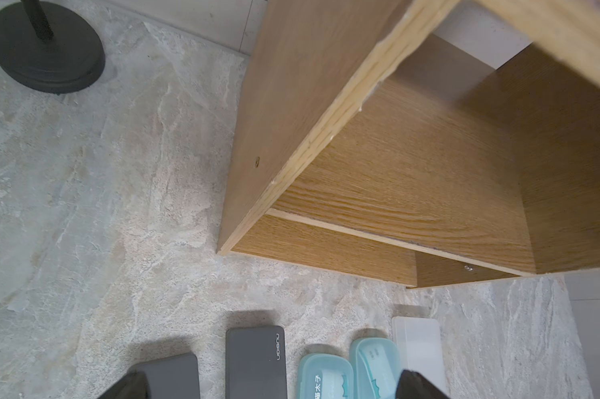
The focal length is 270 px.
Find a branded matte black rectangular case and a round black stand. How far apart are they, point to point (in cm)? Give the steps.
Branded matte black rectangular case: at (257, 392), depth ~ 29.5 cm
Round black stand: at (45, 45), depth ~ 31.3 cm
Offset in the image plane ~ 44.4 cm
Depth offset = 31.3 - 29.5 = 1.8 cm
Total distance = sqrt(offset in the image plane**2 + depth offset**2) = sqrt(44.4**2 + 1.8**2) = 44.4 cm
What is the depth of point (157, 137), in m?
0.35
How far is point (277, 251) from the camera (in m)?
0.34
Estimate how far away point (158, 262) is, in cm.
31.3
